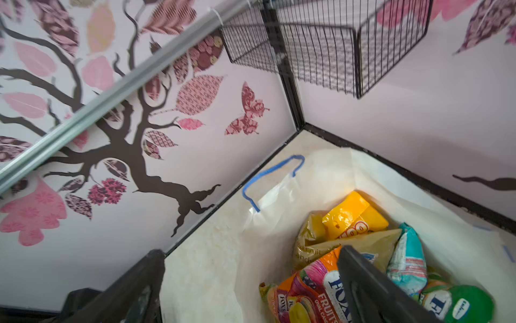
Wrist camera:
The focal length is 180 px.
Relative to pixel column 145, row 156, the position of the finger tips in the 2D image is lower.
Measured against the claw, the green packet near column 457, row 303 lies right.
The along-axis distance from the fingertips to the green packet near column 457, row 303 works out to 5.1 centimetres.
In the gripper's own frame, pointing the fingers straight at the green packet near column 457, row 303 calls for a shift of 24.2 centimetres to the right and 15.3 centimetres down.
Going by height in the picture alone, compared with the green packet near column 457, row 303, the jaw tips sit higher.
